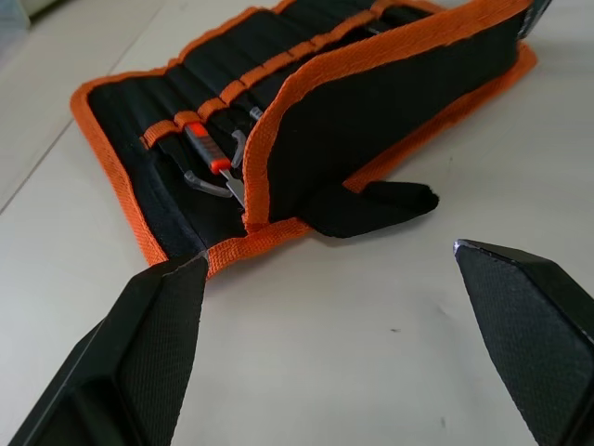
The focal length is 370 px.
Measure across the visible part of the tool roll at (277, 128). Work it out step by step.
Real span ≈ 22.1 cm
Edge pixels: (107, 175), (534, 58)
Span in the image = sqrt((534 - 107)^2 + (175 - 58)^2) = 443 px
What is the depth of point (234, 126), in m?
0.172
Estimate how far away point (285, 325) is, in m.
0.130
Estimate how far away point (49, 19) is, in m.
0.330
